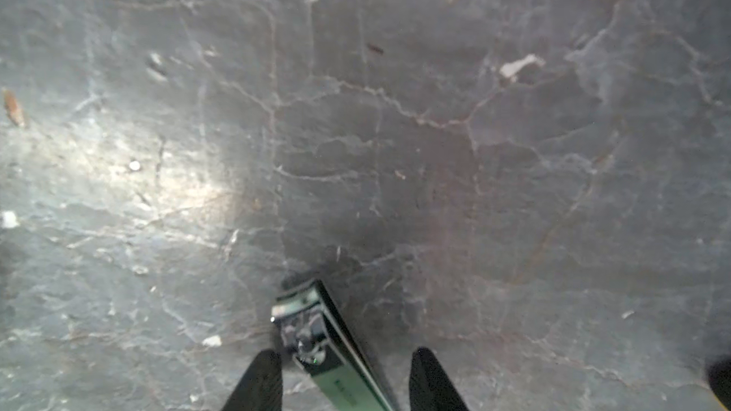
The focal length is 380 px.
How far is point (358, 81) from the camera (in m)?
0.079
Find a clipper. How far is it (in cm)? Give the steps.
Position in the image: (337, 368)
Endpoints: (311, 379), (360, 349)
Size in the image = √((360 - 311)² + (379 - 349)²) = 57 px
Actual size ≈ 1.3 cm
Depth = focal length × actual size / size in the image = 380 × 1.3 / 57 = 8.7 cm
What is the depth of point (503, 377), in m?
0.110
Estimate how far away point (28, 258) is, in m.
0.090
